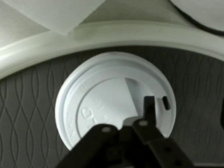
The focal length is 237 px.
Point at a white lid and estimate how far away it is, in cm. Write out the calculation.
Pixel: (104, 98)
Edge pixels: (55, 105), (172, 89)
Apparent span = √((172 - 55)² + (105 - 89)²) = 118 px
Real span ≈ 8.4 cm
Distance = focal length · real span / apparent span = 237 · 8.4 / 118 = 16.9 cm
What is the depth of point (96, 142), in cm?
10.6
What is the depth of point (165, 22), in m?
0.20
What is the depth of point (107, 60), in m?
0.17
